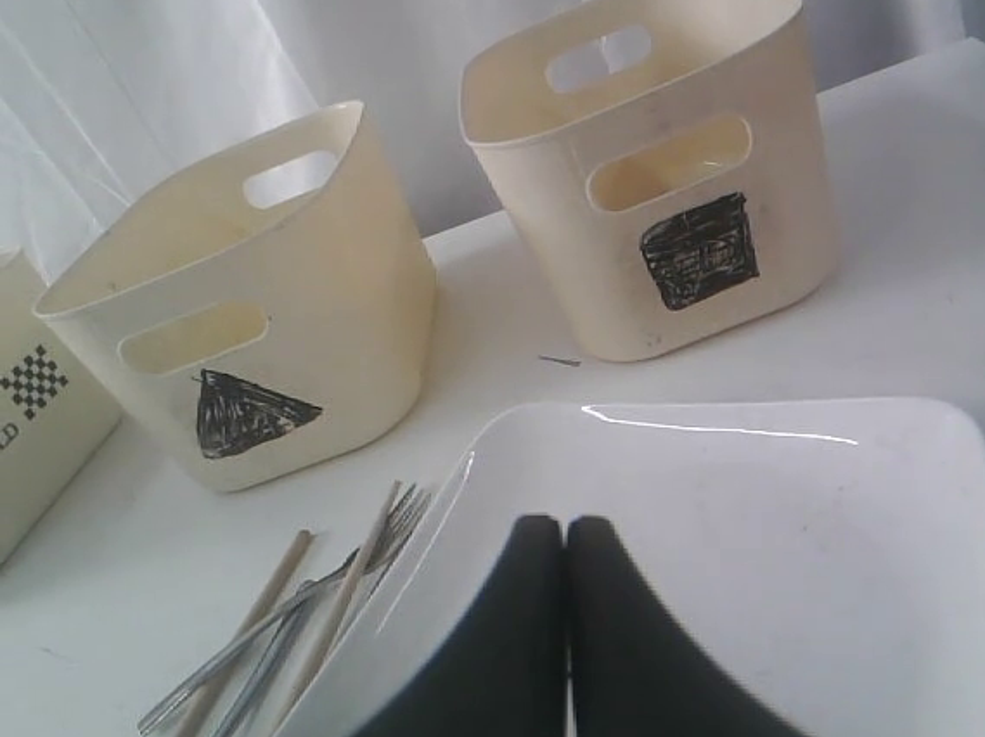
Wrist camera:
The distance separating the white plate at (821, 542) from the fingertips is 23 cm.
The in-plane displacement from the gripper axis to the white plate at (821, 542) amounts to 10 cm right and 11 cm down.
